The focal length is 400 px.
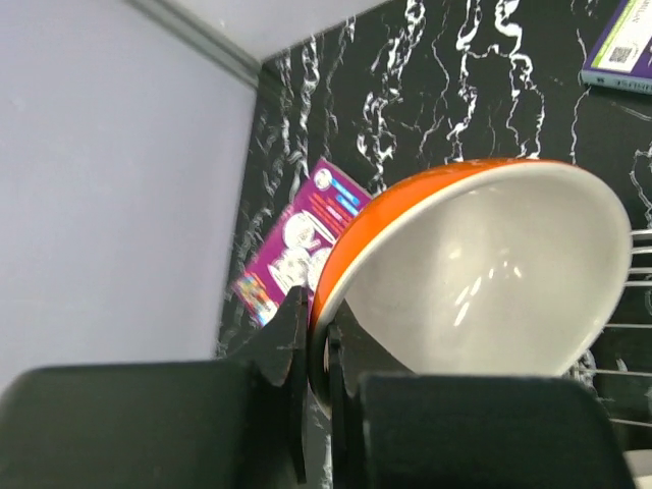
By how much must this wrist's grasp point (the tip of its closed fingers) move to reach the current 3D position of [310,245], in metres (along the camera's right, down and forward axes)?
(-0.017, -0.023, 0.295)

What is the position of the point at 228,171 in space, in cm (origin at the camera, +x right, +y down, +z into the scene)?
(-15.1, -11.7, 60.7)

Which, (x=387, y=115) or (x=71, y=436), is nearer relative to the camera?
(x=71, y=436)

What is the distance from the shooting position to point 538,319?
0.158m

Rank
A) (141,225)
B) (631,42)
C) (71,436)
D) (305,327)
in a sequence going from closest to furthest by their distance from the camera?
(71,436) < (305,327) < (631,42) < (141,225)

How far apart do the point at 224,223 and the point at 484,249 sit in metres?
0.487

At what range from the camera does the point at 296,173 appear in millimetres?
523

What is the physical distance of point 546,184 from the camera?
128mm

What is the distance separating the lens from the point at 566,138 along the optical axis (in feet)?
1.076

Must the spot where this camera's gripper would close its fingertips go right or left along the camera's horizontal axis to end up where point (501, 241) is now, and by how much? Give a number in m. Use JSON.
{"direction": "right", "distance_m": 0.070}

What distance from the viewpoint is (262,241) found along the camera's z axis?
1.754ft

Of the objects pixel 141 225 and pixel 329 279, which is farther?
pixel 141 225

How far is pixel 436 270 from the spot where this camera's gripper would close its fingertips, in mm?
49

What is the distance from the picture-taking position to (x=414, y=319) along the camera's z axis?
16.4 centimetres

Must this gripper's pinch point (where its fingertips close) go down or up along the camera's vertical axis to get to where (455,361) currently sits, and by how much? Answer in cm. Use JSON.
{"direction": "down", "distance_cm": 2.8}

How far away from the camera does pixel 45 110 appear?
0.421m

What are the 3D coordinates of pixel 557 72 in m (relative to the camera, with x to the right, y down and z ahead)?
(0.202, -0.154, 0.344)

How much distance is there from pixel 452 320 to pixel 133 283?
0.436 metres

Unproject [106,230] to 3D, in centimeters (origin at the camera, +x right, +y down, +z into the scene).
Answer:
(-26.1, -2.1, 46.6)

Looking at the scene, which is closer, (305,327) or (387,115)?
(305,327)

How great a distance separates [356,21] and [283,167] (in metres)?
0.213

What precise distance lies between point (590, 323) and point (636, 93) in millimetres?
254

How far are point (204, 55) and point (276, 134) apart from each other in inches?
6.32

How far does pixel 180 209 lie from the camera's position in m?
0.543

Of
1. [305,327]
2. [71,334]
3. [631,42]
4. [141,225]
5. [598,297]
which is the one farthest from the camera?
[141,225]

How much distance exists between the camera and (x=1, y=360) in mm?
386

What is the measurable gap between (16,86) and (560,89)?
1.719ft
